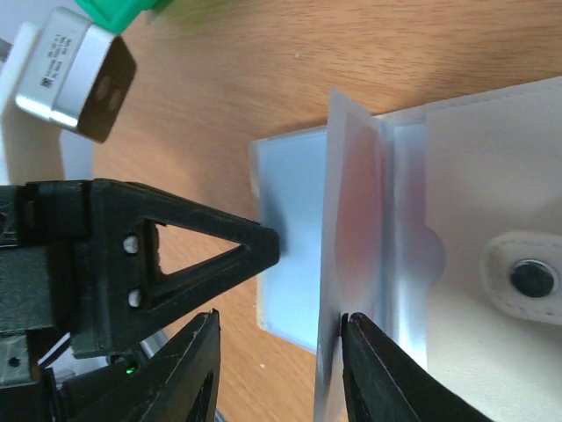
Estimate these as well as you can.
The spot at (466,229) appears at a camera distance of 11.2 centimetres.
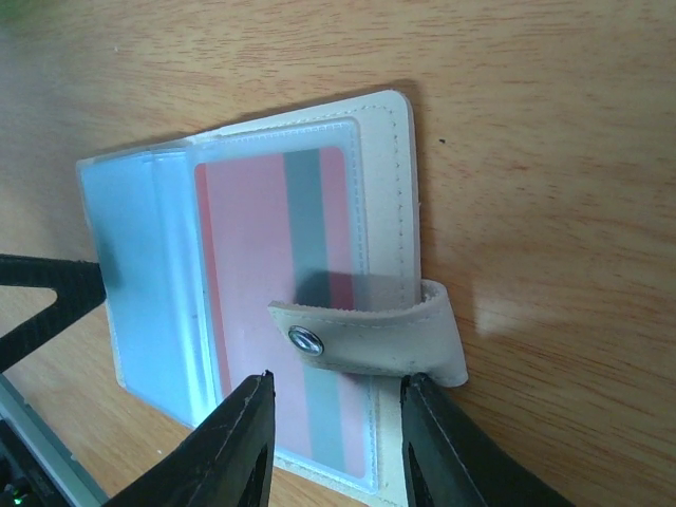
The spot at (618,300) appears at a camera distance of 7.1 centimetres.
